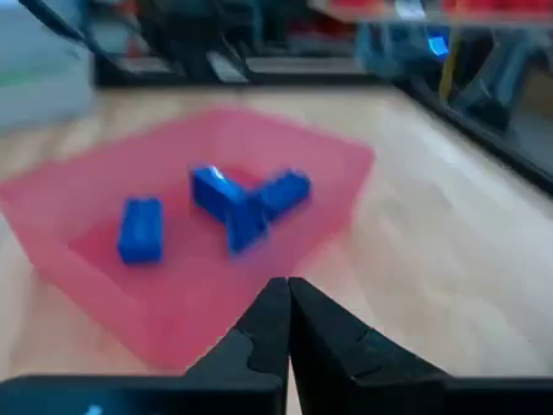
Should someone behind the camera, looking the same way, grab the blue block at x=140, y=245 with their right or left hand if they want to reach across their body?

Right

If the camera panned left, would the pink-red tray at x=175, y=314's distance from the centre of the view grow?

No

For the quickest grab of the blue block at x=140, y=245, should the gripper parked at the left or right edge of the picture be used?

Left

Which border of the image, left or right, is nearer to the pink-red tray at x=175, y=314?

Left

